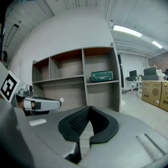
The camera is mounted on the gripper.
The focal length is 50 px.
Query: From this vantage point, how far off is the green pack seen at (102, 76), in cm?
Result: Somewhere near 34.2 cm.
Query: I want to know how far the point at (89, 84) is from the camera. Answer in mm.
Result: The point at (89, 84) sits about 341 mm away.
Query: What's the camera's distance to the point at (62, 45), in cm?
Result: The camera is 49.0 cm from the point at (62, 45).
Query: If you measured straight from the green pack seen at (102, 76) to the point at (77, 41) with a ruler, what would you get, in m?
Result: It comes to 0.488 m.
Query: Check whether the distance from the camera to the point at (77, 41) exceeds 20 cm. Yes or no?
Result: Yes
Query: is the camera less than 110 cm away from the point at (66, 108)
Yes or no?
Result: Yes
